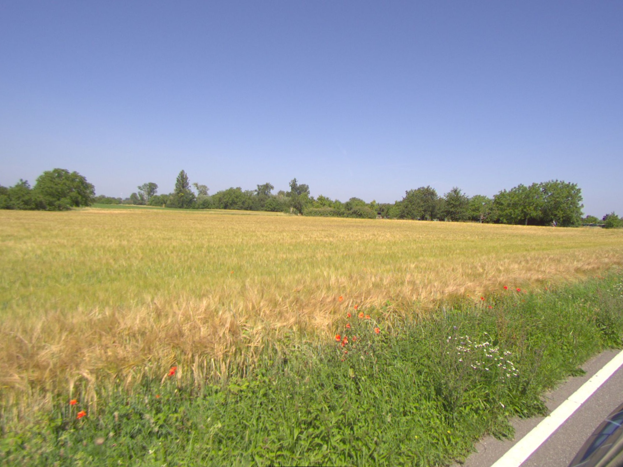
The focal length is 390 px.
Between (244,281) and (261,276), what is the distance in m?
0.60

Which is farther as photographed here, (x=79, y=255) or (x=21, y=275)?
(x=79, y=255)

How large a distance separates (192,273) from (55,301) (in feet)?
12.6

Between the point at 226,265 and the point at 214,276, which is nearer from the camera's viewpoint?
the point at 214,276

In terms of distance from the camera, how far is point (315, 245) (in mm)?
17768

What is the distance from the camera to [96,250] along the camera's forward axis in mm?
12104

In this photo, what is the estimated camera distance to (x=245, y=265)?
10.5m

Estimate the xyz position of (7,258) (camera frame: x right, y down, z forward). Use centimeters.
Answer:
(-823, 66, 1038)

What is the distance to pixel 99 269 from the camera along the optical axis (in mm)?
8953

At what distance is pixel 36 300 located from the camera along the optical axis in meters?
5.96

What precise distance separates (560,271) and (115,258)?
11.7 metres

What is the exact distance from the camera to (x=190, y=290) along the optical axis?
6769 mm

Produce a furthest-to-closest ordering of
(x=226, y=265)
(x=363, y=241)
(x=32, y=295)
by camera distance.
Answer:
(x=363, y=241) → (x=226, y=265) → (x=32, y=295)

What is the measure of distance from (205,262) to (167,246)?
3815 millimetres

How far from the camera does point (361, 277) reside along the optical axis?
27.4 ft

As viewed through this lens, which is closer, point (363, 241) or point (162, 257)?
point (162, 257)

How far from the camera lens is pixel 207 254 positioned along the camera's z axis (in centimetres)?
1237

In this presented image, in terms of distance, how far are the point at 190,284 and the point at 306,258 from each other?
5.16 meters

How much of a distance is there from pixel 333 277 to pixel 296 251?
6.11 meters

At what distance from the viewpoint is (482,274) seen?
970 centimetres

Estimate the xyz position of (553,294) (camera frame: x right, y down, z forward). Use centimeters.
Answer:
(440, 105, 709)

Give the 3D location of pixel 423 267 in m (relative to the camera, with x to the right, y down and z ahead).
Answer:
(3.10, 0.90, 10.79)

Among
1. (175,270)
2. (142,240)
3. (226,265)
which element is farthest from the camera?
(142,240)
